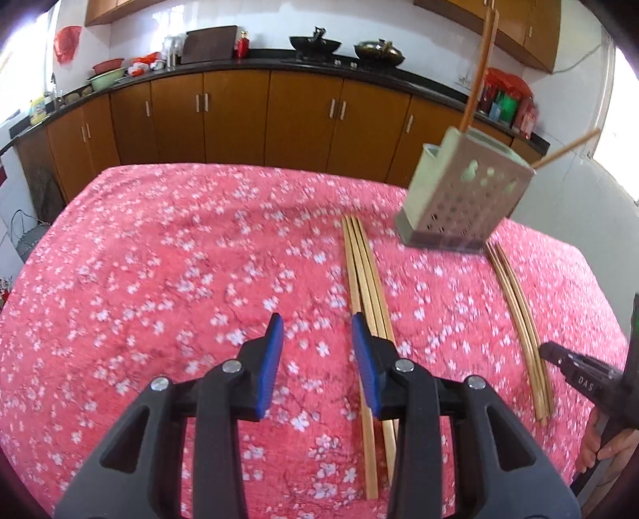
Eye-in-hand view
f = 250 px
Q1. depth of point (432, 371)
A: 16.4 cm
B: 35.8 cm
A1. A

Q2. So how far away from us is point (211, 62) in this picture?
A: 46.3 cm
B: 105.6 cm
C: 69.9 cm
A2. B

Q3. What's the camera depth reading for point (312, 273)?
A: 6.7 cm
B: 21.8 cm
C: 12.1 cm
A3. B

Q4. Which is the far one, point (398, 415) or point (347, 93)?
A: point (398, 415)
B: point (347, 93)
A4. B

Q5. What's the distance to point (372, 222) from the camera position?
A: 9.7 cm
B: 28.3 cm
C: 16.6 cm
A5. B

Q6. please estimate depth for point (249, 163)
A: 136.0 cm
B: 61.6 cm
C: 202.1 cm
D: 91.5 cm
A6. A

